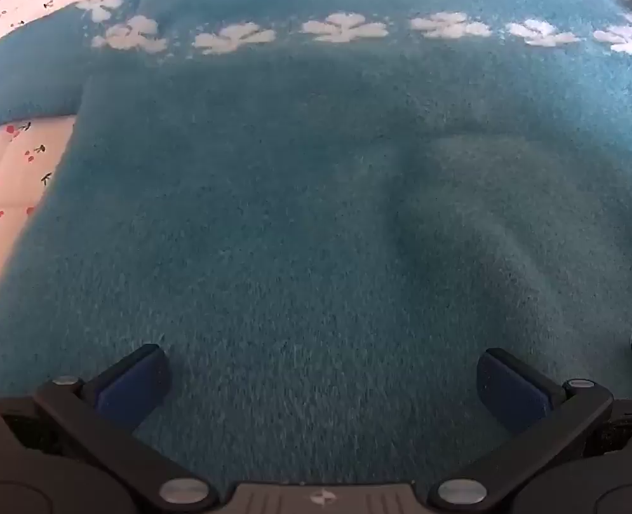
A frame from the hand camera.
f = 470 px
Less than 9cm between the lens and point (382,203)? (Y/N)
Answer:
N.
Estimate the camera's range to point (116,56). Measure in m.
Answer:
0.251m.
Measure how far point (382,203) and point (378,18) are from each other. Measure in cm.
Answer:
17.0cm.
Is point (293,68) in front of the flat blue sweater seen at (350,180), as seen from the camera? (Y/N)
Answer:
N.
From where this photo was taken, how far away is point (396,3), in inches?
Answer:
11.8in.
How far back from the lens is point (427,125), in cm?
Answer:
22.0cm.
